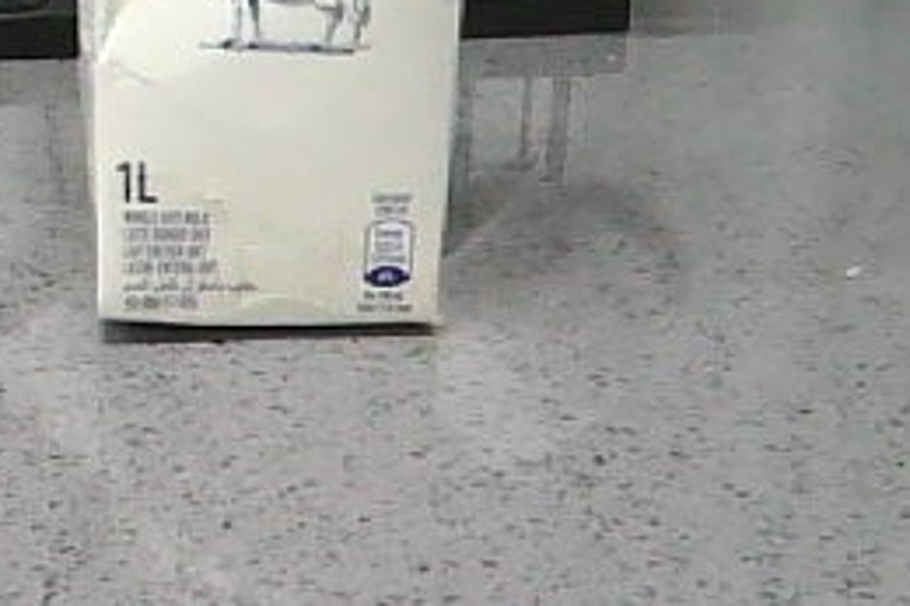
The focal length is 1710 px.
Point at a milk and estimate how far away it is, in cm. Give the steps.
Position in the image: (267, 50)
Endpoints: (78, 15), (460, 15)
Apparent span = 460 - 78 = 382 px
Physical span ~ 7.4 cm
Depth = focal length * physical span / apparent span = 1710 * 7.4 / 382 = 33.1 cm
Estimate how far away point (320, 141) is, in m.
0.341
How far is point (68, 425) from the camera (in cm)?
32.9
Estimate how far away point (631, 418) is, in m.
0.327
